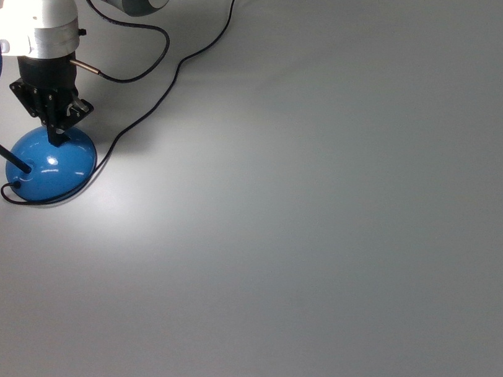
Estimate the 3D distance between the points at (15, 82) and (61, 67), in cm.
11.6
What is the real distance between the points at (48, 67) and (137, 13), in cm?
14.0
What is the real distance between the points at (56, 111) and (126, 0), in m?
0.218
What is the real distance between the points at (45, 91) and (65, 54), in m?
0.094
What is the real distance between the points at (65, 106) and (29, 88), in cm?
5.9
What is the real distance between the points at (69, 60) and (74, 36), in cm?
4.3
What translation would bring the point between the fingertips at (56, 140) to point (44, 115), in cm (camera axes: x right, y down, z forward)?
0.4, -3.5, -4.6
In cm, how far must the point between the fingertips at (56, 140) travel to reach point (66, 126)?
6.3
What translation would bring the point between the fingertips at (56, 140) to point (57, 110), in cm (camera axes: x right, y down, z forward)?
2.9, -4.1, -5.9
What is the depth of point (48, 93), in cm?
80.3
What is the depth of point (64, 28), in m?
0.715
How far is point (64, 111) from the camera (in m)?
0.841
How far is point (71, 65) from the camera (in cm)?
77.3
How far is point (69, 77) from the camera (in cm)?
77.9
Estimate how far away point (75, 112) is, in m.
0.814
